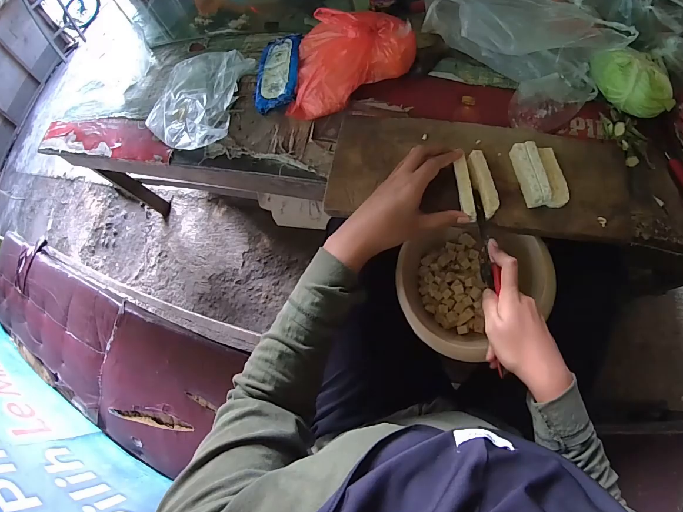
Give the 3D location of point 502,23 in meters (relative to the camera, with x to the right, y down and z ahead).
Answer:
(0.209, -0.337, 0.400)

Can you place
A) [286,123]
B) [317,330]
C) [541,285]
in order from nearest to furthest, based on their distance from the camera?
[317,330]
[541,285]
[286,123]

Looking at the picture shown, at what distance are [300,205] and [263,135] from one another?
0.464 m

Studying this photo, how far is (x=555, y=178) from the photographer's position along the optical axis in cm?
39.8

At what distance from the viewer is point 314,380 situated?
1.289 ft

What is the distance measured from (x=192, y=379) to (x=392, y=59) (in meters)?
0.771

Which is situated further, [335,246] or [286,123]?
[286,123]

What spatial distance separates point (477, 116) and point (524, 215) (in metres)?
0.186

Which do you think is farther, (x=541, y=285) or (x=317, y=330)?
(x=541, y=285)

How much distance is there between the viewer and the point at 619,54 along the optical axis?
1.233 ft

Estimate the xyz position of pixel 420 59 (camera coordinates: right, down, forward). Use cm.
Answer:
(11.6, -32.6, 52.4)

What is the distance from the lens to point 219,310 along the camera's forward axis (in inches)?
49.95

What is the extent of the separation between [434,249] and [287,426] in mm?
361

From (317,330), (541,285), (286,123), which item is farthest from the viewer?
(286,123)

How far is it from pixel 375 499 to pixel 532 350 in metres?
0.219

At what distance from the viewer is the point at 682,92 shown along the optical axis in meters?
0.347

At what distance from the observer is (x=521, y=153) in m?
0.399

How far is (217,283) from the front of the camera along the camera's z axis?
128.6 centimetres

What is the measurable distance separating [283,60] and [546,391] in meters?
0.602

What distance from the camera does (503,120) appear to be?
1.585 feet

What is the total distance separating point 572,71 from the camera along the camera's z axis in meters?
0.441

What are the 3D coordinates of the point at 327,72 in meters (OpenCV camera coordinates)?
(-0.034, -0.269, 0.488)
